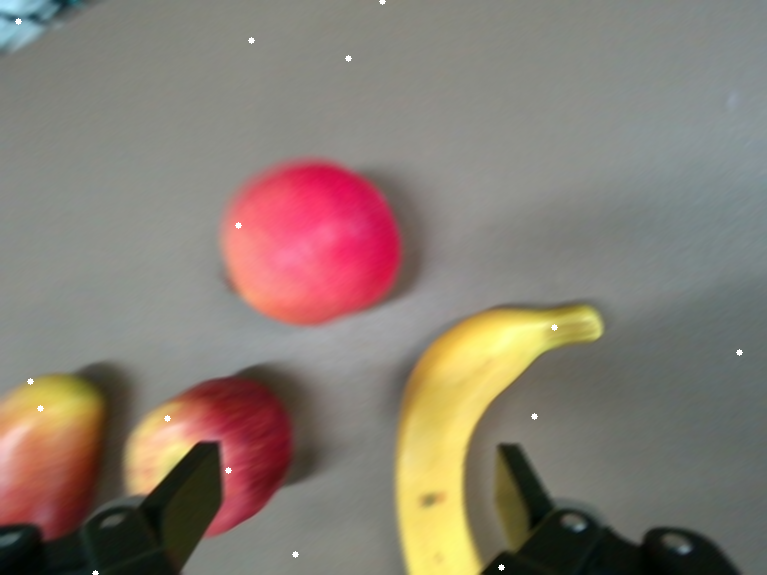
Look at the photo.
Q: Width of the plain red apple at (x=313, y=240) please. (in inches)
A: 3 in
